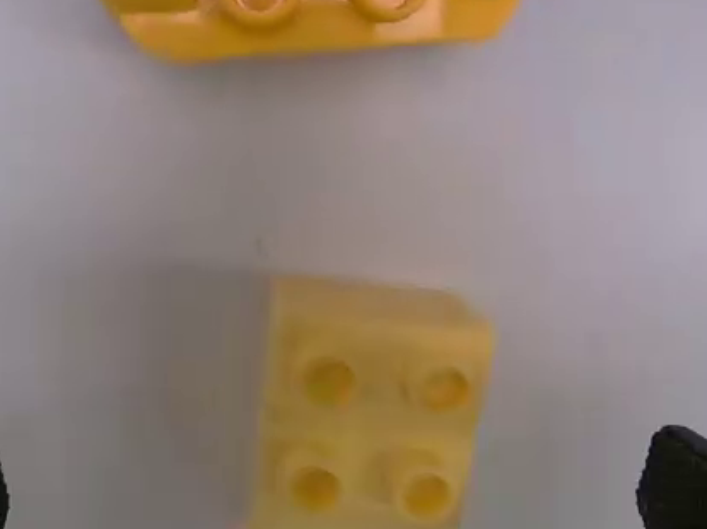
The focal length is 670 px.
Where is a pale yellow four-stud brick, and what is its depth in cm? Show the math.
Location: (368, 420)
Edges: (261, 410), (475, 432)
Size in the image = sqrt((475 - 261)**2 + (432 - 410)**2) = 215 px
Physical size ~ 3.1 cm
Depth = focal length * physical size / size in the image = 670 * 3.1 / 215 = 9.7 cm
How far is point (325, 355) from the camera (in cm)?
9.3
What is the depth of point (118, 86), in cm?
10.2
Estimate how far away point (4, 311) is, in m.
0.108
